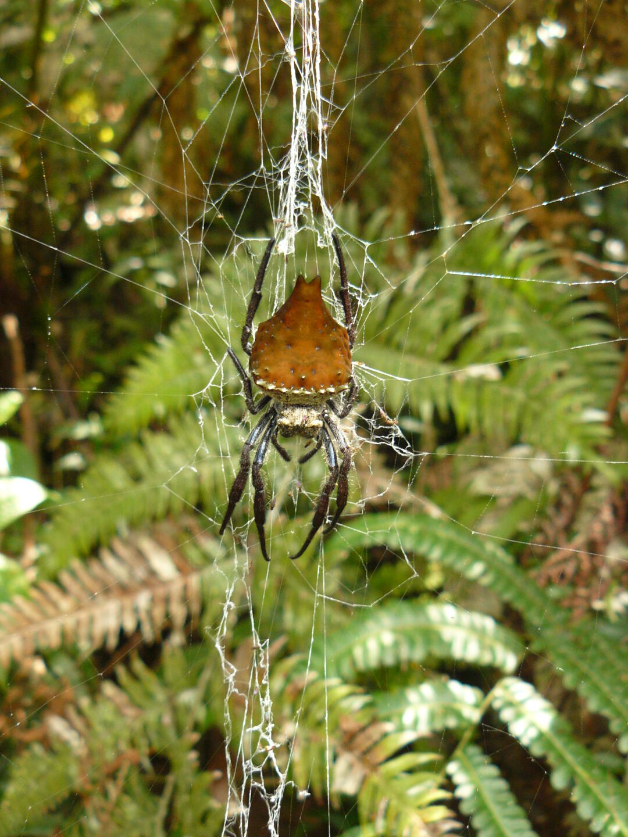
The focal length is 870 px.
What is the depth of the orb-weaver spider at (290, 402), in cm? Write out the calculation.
Opposite edges: (274, 240), (260, 550)
True size ≈ 5.0 cm
Size in the image = √((274 - 260)² + (550 - 240)²) = 310 px
Distance = focal length · true size / size in the image = 870 · 5.0 / 310 = 14.0 cm
